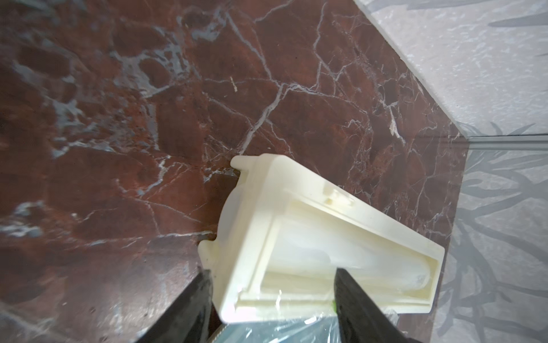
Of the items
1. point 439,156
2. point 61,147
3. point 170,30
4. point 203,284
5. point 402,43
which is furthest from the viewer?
point 439,156

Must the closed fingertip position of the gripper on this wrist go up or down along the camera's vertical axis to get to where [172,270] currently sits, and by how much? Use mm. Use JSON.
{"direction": "down", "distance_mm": 27}

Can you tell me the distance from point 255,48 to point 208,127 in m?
0.08

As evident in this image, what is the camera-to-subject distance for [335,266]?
18.1cm

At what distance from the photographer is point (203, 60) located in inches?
6.08

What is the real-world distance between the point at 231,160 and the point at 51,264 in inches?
5.14

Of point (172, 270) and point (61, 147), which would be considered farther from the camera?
point (172, 270)

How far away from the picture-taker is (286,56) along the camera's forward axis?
196 mm

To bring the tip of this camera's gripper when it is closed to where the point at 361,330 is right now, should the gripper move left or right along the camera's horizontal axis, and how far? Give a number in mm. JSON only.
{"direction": "right", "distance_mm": 31}

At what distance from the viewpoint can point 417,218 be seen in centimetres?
41.7

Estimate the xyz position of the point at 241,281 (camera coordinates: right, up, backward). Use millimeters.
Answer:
(-17, -57, -104)

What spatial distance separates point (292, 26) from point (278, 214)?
0.18m

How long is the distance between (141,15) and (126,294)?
0.19 meters

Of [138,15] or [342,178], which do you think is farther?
[342,178]

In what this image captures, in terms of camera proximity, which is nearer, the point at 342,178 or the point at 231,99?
the point at 231,99

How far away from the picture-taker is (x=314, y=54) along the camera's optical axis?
216mm

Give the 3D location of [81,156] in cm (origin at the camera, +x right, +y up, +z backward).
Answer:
(-12.2, 0.9, -12.2)

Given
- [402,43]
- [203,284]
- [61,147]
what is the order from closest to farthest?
1. [203,284]
2. [61,147]
3. [402,43]

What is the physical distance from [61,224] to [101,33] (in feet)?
0.38

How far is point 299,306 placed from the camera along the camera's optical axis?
0.427ft

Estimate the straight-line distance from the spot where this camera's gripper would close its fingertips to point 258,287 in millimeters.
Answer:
21

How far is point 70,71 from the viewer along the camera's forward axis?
116 mm

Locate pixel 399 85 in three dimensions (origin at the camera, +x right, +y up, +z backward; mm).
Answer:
(210, 132, -319)

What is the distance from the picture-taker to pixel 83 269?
128mm

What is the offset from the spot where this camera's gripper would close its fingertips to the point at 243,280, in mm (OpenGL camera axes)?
(-16, -6, -10)

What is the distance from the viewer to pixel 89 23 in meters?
0.12

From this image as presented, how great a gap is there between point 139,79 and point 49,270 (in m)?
0.13
